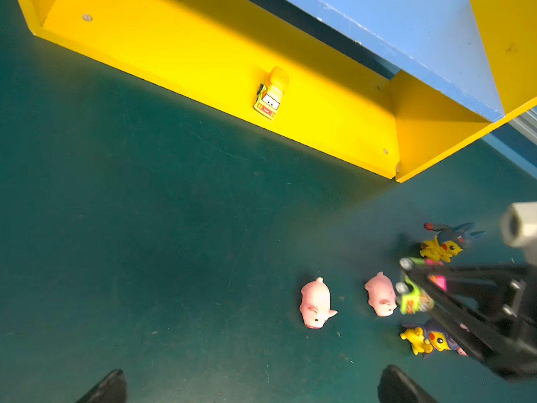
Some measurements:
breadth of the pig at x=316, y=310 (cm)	3.4
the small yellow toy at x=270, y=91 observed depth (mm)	298
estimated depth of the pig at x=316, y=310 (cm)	25.9
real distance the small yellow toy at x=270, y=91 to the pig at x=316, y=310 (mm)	236
